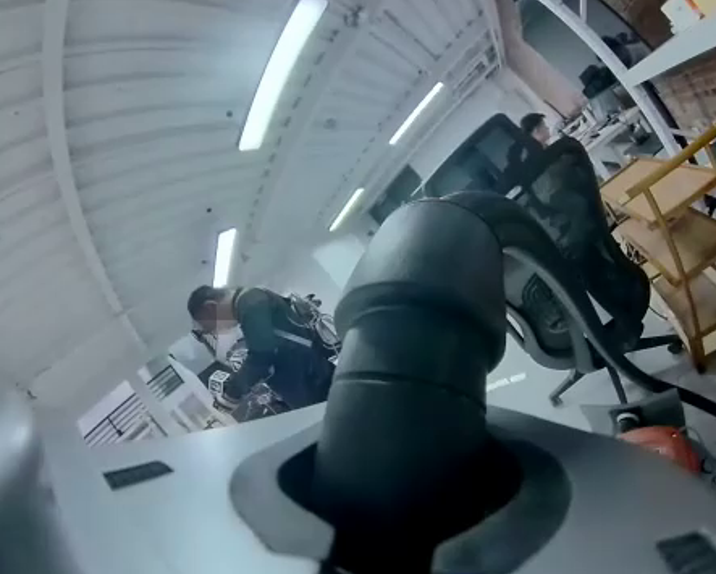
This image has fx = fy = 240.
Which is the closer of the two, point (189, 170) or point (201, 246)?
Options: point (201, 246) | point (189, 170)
point (189, 170)
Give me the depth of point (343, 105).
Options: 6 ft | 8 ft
8 ft
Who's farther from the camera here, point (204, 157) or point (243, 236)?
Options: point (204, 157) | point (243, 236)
point (243, 236)
